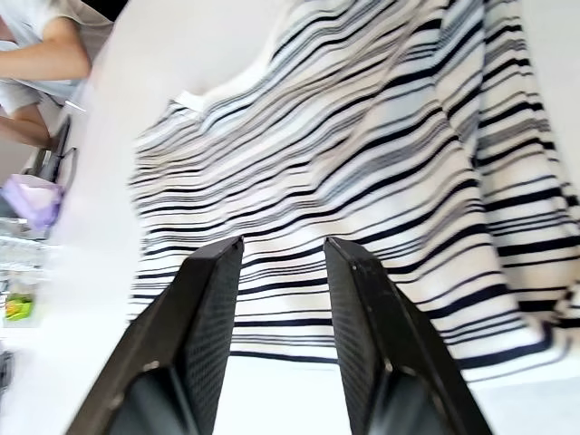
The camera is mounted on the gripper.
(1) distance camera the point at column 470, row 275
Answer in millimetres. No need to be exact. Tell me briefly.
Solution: Approximately 108 mm.
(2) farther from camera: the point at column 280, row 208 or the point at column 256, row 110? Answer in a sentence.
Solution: The point at column 256, row 110 is further.
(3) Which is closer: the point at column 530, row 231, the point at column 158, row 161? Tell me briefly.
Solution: The point at column 530, row 231, it seems.
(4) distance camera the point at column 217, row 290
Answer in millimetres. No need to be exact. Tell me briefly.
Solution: About 69 mm.
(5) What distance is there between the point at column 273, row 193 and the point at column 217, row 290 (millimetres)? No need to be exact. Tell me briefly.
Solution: ~140 mm
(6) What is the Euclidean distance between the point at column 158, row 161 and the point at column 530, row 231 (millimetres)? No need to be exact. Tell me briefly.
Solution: Around 353 mm, point to point.
